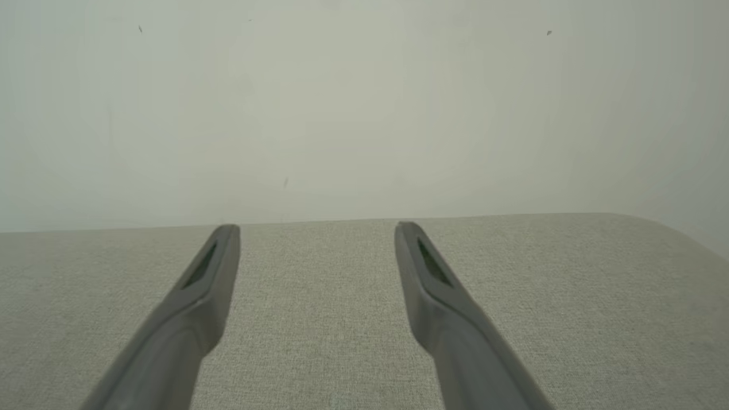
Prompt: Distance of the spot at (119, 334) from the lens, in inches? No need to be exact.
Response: ~11 inches

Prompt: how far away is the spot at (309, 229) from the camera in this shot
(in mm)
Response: ~456 millimeters

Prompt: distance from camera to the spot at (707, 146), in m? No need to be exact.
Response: ~0.59 meters

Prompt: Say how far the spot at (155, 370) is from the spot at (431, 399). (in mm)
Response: ~203 millimeters

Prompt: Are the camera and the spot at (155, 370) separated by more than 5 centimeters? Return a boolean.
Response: True

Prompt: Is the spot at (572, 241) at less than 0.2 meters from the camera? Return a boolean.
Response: False

